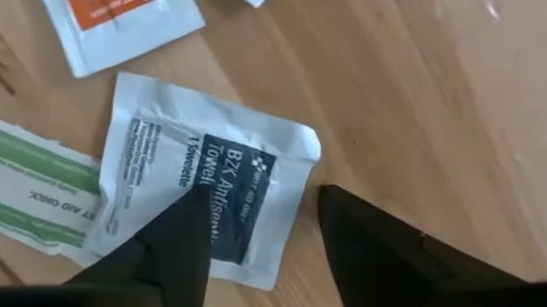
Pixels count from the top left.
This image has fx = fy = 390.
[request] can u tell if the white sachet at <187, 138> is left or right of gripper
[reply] I'd say left.
